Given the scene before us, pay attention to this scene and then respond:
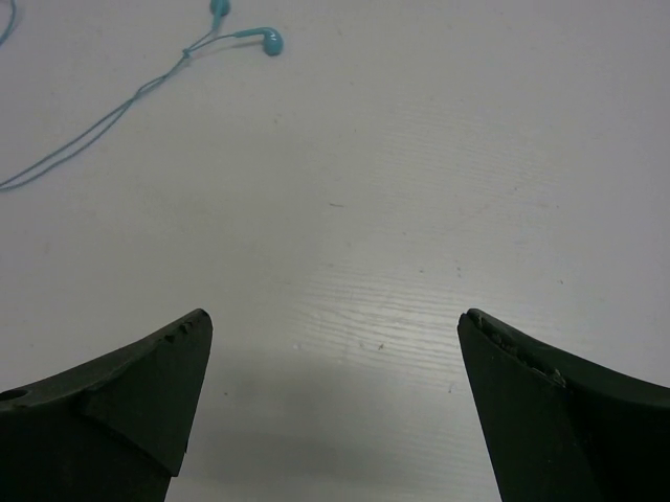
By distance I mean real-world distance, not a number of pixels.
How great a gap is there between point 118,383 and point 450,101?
30.1 cm

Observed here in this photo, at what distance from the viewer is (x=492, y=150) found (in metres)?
0.307

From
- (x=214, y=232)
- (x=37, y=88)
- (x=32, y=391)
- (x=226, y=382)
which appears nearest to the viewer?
(x=32, y=391)

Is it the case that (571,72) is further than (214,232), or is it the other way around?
(571,72)

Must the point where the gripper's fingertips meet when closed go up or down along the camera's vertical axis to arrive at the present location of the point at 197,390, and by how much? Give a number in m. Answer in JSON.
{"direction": "down", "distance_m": 0.022}

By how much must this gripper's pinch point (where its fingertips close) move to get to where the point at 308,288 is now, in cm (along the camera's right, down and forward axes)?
(-1.8, 0.1, 13.6)

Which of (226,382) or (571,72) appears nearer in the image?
(226,382)

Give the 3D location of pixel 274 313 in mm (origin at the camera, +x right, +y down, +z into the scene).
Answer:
(-43, 41, 280)

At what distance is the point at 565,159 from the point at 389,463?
24.9 cm

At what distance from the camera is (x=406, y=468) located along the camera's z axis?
0.851 feet

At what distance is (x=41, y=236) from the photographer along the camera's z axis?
28.9 centimetres

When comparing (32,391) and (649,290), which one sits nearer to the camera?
(32,391)

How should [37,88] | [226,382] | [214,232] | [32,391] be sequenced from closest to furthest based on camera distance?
1. [32,391]
2. [226,382]
3. [214,232]
4. [37,88]

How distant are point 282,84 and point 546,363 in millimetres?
287

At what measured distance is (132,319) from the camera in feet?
0.911

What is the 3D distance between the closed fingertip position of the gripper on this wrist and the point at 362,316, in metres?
0.135

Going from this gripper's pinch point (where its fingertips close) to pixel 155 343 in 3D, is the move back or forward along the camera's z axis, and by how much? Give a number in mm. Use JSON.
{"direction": "back", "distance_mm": 41}

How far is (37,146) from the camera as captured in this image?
30.2cm

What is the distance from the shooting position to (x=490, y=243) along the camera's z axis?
293mm

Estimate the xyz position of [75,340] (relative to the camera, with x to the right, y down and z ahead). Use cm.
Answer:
(-17.5, 5.9, 27.4)

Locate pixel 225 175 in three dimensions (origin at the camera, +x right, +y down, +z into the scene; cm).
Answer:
(-8.2, -5.6, 30.1)

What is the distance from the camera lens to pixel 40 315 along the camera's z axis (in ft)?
0.910

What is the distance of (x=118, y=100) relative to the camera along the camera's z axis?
31.2cm

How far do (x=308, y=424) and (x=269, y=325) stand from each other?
2.68 inches

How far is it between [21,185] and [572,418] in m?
0.357

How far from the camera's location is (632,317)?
0.281m

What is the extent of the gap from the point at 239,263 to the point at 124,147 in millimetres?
123
